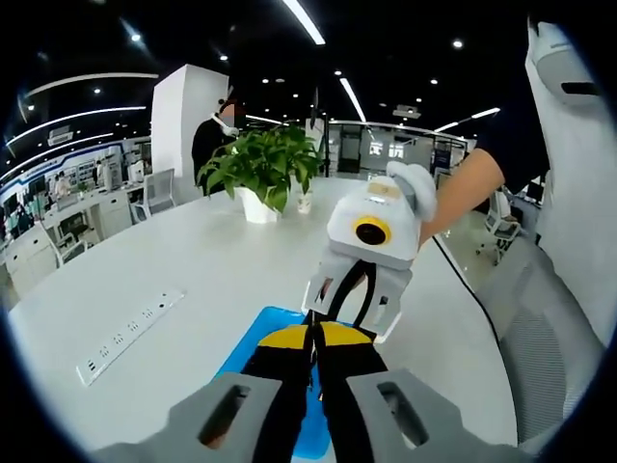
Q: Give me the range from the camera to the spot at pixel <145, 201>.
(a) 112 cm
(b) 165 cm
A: (b) 165 cm
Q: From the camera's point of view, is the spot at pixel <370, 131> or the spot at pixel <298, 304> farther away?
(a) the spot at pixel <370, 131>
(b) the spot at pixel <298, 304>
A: (a) the spot at pixel <370, 131>
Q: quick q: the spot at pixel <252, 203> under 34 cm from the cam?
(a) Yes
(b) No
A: (b) No
